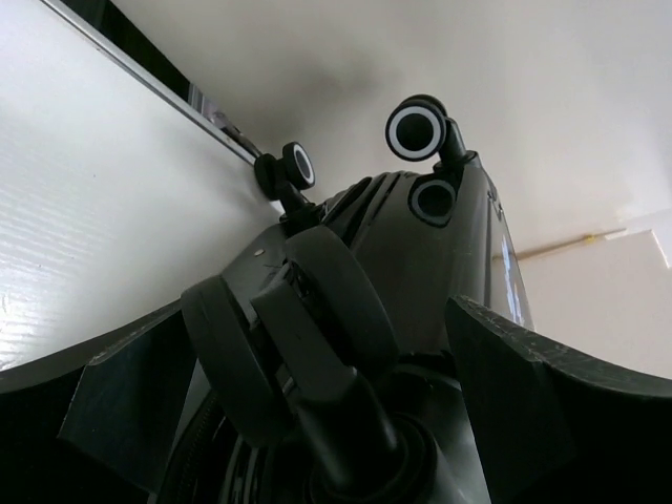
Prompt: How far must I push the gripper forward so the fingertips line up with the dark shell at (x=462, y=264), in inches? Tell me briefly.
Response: The axial distance from the jaws to the dark shell at (x=462, y=264) is 2.3 inches.

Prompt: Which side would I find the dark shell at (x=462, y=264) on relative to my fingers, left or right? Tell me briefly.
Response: Compared with the jaws, the dark shell at (x=462, y=264) is off to the right.

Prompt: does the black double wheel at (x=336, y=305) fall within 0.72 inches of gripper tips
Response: no

